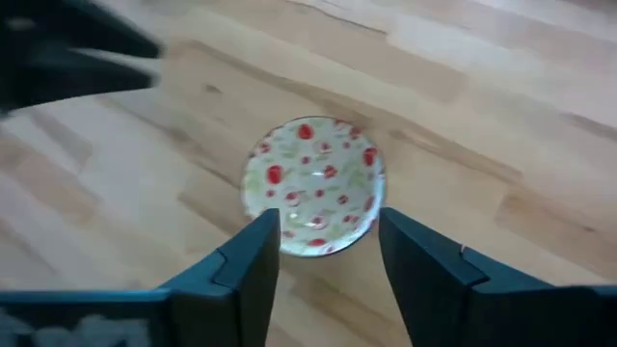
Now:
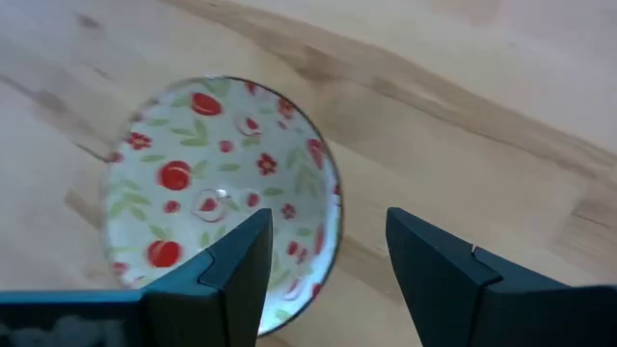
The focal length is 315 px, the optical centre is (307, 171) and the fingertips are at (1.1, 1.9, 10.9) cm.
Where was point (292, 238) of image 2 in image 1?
[346, 213]
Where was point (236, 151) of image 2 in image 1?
[311, 163]
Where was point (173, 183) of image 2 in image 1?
[273, 179]
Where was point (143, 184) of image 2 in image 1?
[260, 175]
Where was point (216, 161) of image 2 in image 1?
[298, 169]
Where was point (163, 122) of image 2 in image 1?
[280, 139]
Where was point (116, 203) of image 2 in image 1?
[248, 182]
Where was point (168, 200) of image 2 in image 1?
[269, 189]
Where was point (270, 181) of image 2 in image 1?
[331, 182]
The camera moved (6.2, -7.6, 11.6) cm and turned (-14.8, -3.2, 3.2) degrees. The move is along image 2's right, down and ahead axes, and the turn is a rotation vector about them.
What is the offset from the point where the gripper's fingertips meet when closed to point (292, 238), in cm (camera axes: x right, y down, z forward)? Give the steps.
In image 1: (346, 213)
Lens distortion: small
Without the rotation = (346, 213) rotated by (14.8, 3.2, -3.2) degrees = (364, 128)
Disparity in y = 128 - 238 = -110 px
Pixels from centre = 128 - 171 = -43 px
Depth = (focal length * move down - pixels from centre * move ahead) / disparity = (315 * (-7.6) - (-43) * 11.6) / (-110) = (-2394 - (-498.8)) / (-110) = -1895.2 / (-110) = 17.2 cm
Right of the camera = (x - centre x) * depth / focal length = (292 - 307) * 17.2 / 315 = -0.8 cm
Down from the camera = (y - centre y) * depth / focal length = (238 - 171) * 17.2 / 315 = 3.7 cm
Offset = (right, down, depth) - fingertips = (-0.8, 3.7, 17.2) - (1.1, 1.9, 10.9) = (-1.9, 1.8, 6.3) cm
Is that point where the fingertips would close? no
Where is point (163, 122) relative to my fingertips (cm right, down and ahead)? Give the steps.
In image 1: (280, 139)
Lens distortion: small
Without the rotation = (280, 139) rotated by (14.8, 3.2, -3.2) degrees = (292, 54)
Disparity in x = 292 - 163 = 129 px
Pixels from centre = 292 - 307 = -15 px
Depth = (focal length * move right - pixels from centre * move ahead) / disparity = (315 * 6.2 - (-15) * 11.6) / 129 = (1953 - (-174)) / 129 = 2127 / 129 = 16.5 cm
Right of the camera = (x - centre x) * depth / focal length = (163 - 307) * 16.5 / 315 = -7.5 cm
Down from the camera = (y - centre y) * depth / focal length = (122 - 171) * 16.5 / 315 = -2.6 cm
Offset = (right, down, depth) - fingertips = (-7.5, -2.6, 16.5) - (1.1, 1.9, 10.9) = (-8.6, -4.5, 5.6) cm
Is that point where the fingertips would close? no
